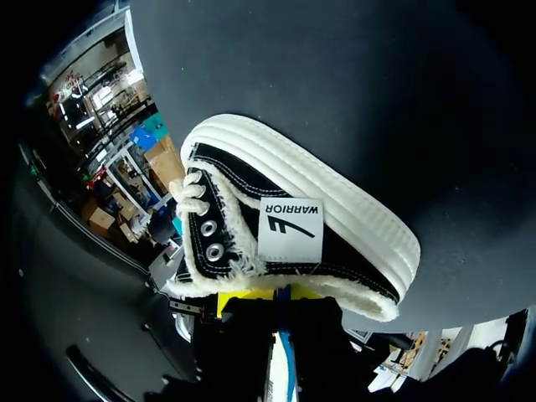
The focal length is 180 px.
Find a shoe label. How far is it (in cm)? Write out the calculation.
Location: (291, 222)
Edge pixels: (289, 261), (291, 197)
Size in pixels = √((291 - 289)² + (261 - 197)²) = 64 px
Real size ≈ 3.4 cm
Distance from the camera = focal length · real size / size in pixels = 180 · 3.4 / 64 = 9.6 cm
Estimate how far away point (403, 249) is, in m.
0.083
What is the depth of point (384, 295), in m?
0.078
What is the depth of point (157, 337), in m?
2.193
